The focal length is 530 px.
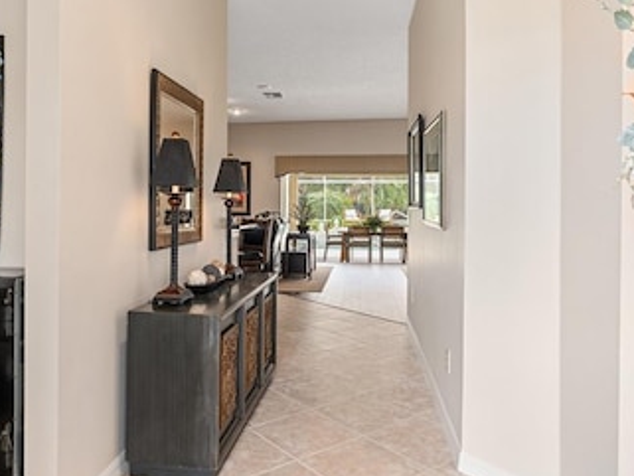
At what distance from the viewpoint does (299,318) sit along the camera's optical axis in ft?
19.3

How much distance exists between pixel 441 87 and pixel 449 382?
5.61 feet

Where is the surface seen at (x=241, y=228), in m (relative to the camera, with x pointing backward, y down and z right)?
(-7.79, -0.17, -1.13)

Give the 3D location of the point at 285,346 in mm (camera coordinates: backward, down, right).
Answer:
(-4750, 958, -292)

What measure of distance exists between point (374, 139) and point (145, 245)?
27.8 ft

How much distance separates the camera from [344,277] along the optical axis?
9.13m

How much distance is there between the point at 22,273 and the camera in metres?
2.05

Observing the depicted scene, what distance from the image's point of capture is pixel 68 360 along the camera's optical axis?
1993 millimetres

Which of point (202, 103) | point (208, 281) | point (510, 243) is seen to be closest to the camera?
point (510, 243)

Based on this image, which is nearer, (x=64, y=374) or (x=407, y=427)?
(x=64, y=374)

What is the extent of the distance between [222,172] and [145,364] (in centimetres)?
152

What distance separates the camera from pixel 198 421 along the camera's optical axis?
2.37 meters

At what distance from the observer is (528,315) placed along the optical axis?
230 centimetres

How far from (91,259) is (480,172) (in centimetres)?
171

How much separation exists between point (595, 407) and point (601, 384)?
11cm

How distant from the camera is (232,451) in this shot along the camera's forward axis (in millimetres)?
2699

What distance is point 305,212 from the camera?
12083mm

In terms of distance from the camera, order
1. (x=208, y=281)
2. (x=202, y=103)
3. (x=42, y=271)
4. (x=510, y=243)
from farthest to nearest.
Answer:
1. (x=202, y=103)
2. (x=208, y=281)
3. (x=510, y=243)
4. (x=42, y=271)

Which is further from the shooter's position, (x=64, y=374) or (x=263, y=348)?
(x=263, y=348)

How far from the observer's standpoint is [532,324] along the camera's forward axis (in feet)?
7.54

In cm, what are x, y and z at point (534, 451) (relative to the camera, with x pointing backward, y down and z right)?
(-232, 90, 92)

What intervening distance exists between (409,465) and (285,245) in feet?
22.7

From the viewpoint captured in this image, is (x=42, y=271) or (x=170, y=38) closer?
(x=42, y=271)
